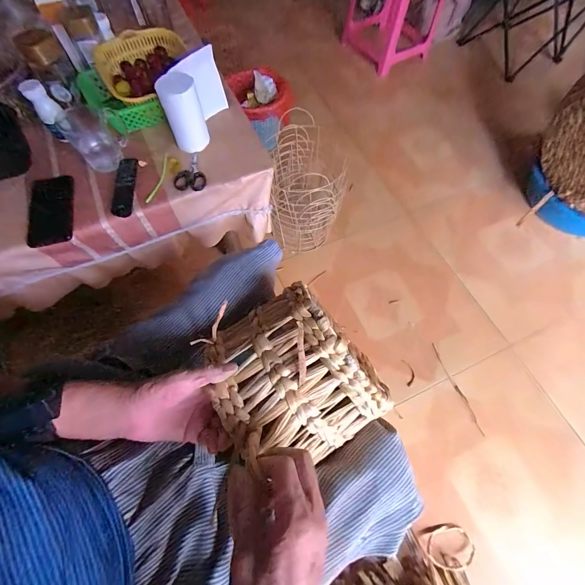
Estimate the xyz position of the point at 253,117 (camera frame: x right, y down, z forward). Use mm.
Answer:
(-145, -655, 1048)

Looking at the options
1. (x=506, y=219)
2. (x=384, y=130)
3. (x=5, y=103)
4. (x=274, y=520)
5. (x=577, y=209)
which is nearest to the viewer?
(x=274, y=520)

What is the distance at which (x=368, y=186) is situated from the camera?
1.207m

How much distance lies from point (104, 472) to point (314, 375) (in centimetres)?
24.0

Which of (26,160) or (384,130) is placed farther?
(384,130)

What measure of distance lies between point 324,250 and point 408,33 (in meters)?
1.374

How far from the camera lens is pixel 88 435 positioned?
30.8 centimetres

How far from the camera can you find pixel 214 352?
372mm

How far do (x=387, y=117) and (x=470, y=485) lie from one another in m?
1.466

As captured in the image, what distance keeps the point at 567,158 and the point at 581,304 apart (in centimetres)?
49.5

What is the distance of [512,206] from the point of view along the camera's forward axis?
1.178 meters

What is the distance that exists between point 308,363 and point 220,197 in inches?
17.86

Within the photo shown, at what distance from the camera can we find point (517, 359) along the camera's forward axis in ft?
2.930

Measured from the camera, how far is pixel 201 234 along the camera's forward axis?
679 millimetres

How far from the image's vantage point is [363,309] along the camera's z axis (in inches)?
37.42

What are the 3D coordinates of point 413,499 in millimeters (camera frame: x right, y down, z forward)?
(159, 272, 369)

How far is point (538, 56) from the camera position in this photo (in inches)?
57.84

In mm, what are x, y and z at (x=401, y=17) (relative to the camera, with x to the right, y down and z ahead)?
(504, -1278, 1302)

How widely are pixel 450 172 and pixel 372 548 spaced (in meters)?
1.364

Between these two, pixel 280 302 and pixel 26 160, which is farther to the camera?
pixel 26 160

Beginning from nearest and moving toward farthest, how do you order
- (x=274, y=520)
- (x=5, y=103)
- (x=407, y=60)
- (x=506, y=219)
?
(x=274, y=520) < (x=5, y=103) < (x=506, y=219) < (x=407, y=60)

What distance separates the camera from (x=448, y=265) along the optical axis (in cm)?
109.1

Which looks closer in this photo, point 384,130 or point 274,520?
point 274,520
